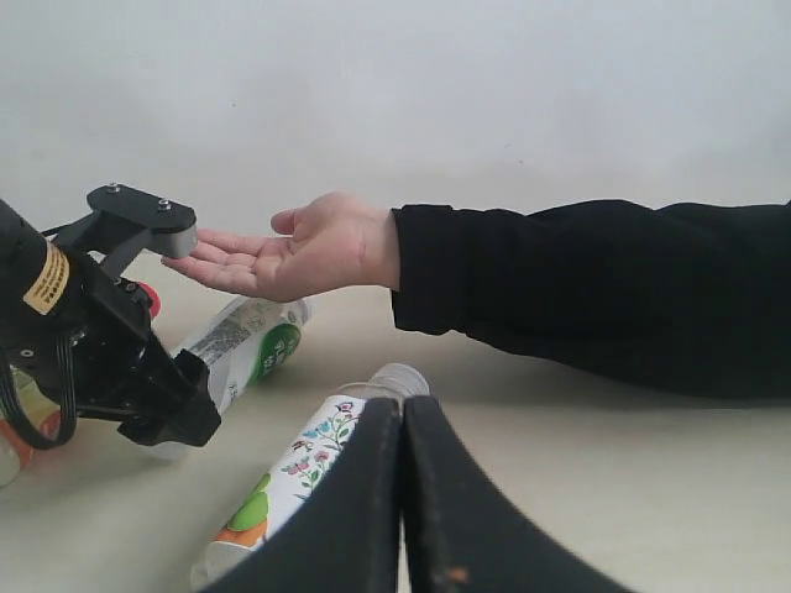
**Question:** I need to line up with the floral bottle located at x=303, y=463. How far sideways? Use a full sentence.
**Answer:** Centering the tool tip on the floral bottle located at x=303, y=463 calls for a sideways translation of 4.7 cm to the left.

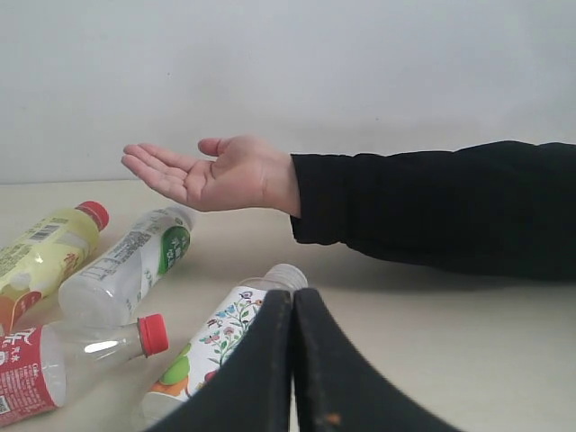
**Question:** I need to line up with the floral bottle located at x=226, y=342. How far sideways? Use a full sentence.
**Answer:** Centering the tool tip on the floral bottle located at x=226, y=342 calls for a sideways translation of 4.2 cm to the left.

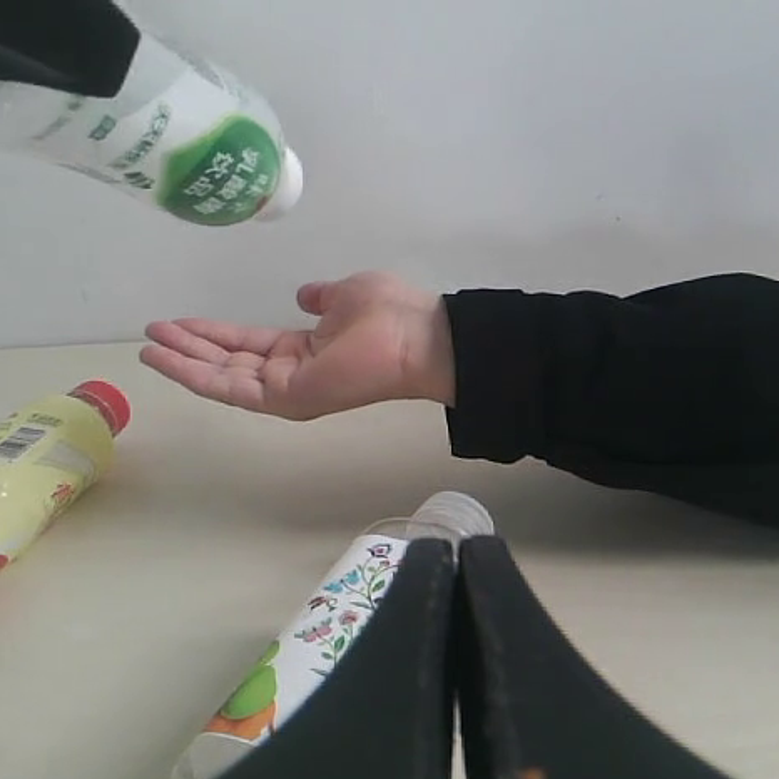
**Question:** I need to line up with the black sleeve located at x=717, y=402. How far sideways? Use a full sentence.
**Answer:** Centering the tool tip on the black sleeve located at x=717, y=402 calls for a sideways translation of 12.6 cm to the right.

